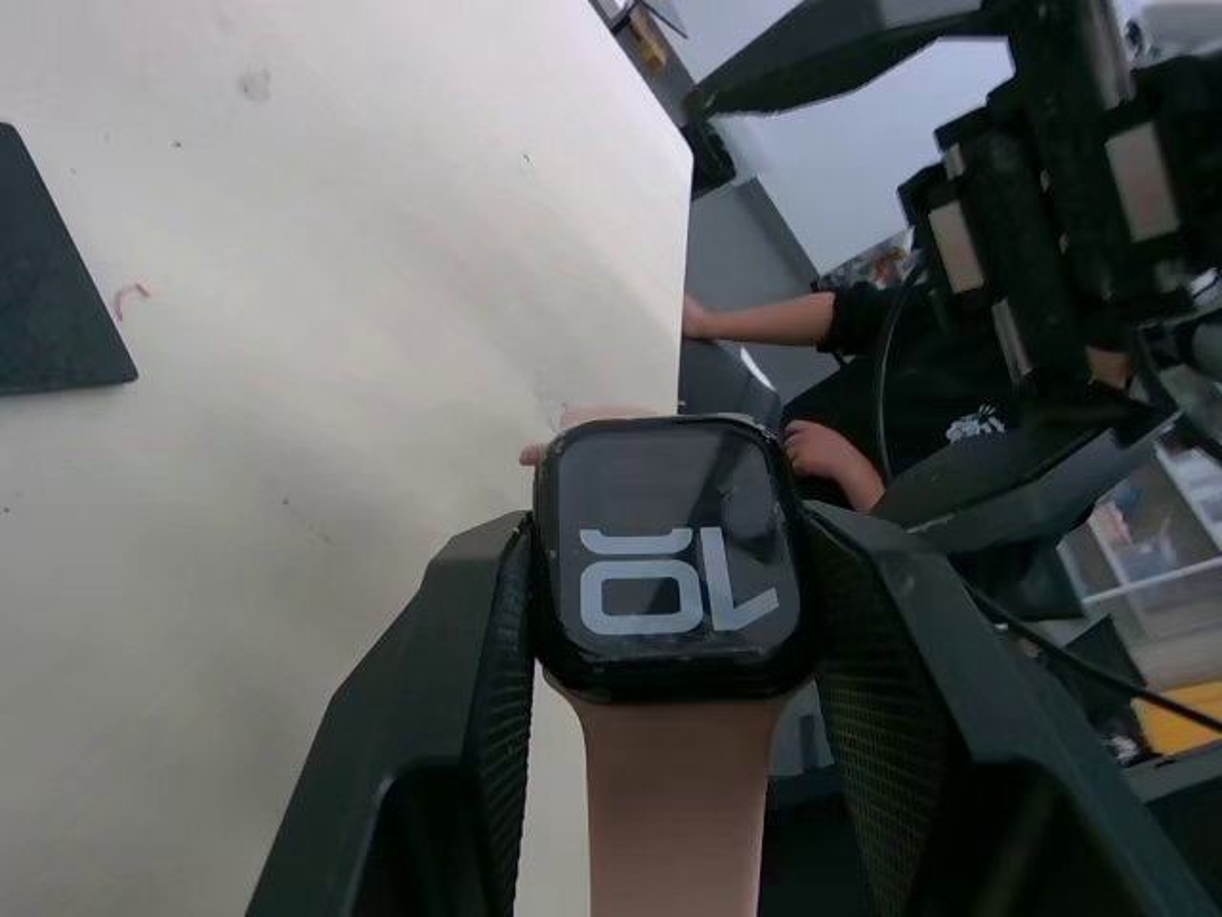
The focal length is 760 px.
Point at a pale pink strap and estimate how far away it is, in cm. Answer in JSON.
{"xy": [676, 774], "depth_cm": 8.8}
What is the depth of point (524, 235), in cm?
26.3
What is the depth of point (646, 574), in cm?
8.8
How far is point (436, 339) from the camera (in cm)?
20.5
